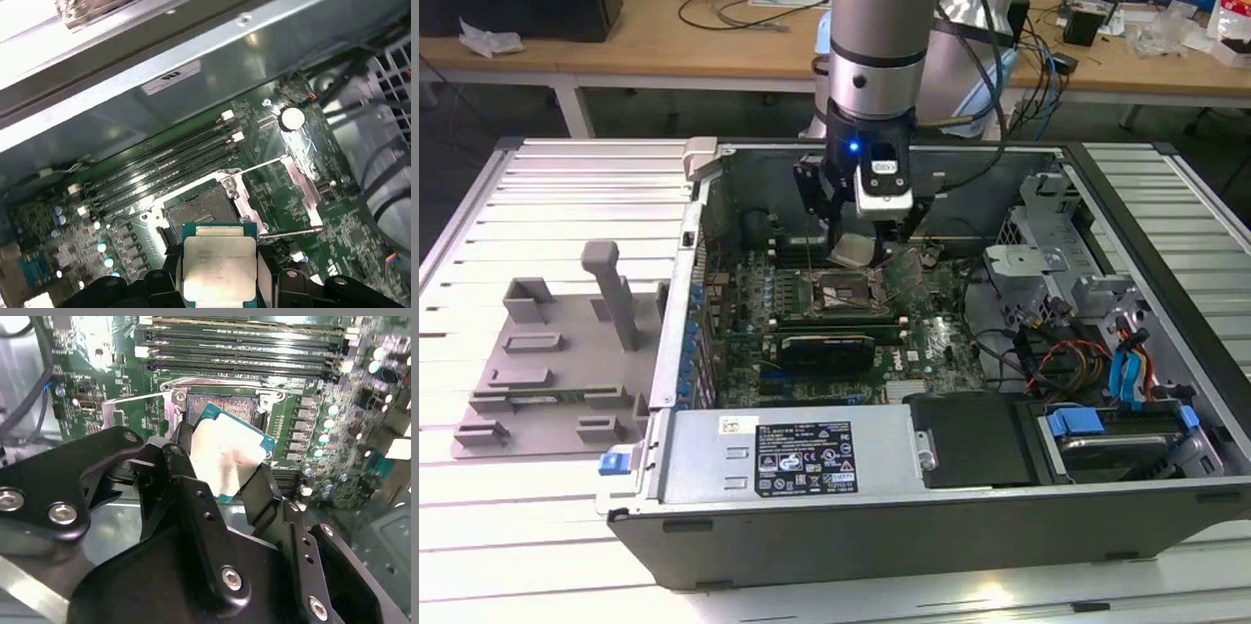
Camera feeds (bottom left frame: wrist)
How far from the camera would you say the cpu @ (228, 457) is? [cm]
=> The depth is 14.4 centimeters.
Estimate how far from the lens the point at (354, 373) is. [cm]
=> I'd estimate 20.2 centimeters.
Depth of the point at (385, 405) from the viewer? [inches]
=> Estimated at 8.1 inches.
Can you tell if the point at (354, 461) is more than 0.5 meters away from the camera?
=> No
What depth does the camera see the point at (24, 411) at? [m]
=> Roughly 0.172 meters from the viewpoint.
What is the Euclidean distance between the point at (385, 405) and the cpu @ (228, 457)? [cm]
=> They're about 15.3 centimeters apart.
